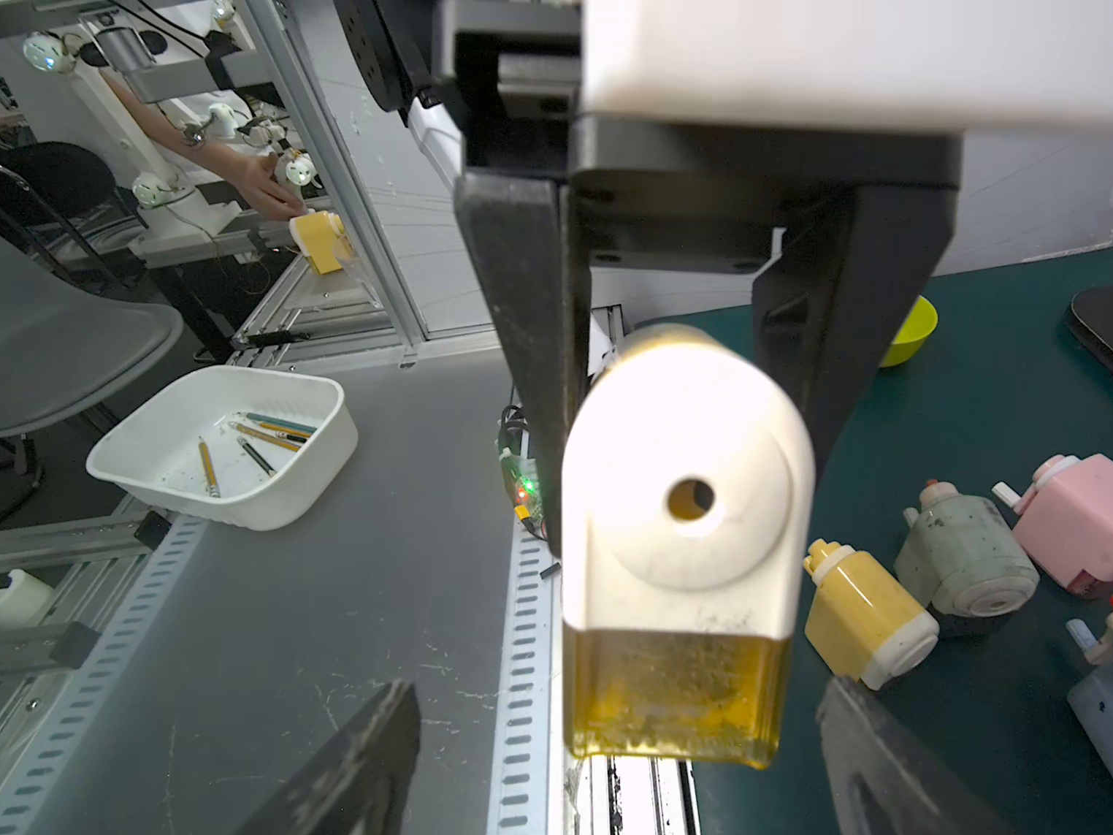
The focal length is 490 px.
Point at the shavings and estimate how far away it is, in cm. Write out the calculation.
Location: (653, 660)
Edge pixels: (565, 688), (784, 704)
Span in pixels = √((784 - 565)² + (704 - 688)²) = 220 px
True span ≈ 4.5 cm
Distance from the camera = focal length × true span / span in pixels = 490 × 4.5 / 220 = 10.0 cm
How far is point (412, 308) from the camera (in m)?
0.679
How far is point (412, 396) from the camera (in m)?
0.624
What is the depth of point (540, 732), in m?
0.351
